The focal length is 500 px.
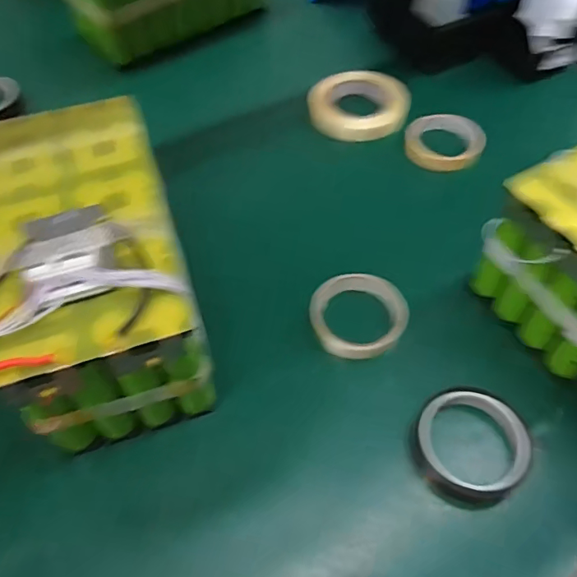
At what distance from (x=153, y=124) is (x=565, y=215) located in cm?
44.3

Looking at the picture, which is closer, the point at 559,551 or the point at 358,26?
the point at 559,551

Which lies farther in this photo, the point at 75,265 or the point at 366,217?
the point at 366,217

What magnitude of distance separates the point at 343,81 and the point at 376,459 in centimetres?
48.9

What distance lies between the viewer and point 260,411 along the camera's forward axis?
459 millimetres

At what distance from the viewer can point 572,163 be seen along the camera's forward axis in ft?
1.345

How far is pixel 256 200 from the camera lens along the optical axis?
59.4cm

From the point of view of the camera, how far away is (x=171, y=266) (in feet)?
1.258

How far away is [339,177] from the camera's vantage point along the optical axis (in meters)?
0.631

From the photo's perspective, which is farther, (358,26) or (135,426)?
(358,26)

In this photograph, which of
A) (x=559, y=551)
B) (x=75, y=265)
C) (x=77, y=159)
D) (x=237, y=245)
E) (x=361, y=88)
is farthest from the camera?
(x=361, y=88)

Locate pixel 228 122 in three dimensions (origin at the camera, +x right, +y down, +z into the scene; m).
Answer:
(-0.077, -0.214, 0.652)

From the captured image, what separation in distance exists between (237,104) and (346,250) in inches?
10.02

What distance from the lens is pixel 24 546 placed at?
392mm

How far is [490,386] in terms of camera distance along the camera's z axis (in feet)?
1.552

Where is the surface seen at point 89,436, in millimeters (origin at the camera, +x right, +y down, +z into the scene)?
(-167, 124, 421)

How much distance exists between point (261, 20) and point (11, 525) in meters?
0.771

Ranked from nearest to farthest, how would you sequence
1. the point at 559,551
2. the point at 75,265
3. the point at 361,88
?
the point at 75,265 < the point at 559,551 < the point at 361,88

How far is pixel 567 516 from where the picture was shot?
1.309 feet

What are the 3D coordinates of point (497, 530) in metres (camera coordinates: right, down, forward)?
(0.174, 0.201, 0.413)

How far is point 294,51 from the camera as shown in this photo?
76.1cm

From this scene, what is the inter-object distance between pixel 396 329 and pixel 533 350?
0.130 meters

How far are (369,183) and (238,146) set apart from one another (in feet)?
0.554
